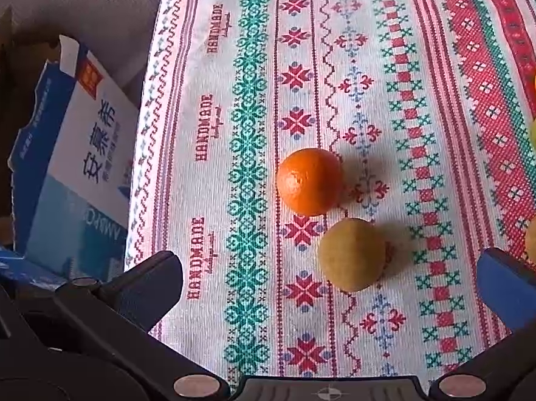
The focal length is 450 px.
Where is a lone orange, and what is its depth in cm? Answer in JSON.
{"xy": [310, 182], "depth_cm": 19.3}
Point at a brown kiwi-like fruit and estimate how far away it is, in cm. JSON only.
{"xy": [351, 254], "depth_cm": 17.7}
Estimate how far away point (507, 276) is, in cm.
11.7
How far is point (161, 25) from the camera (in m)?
0.296
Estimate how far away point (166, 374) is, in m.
0.063
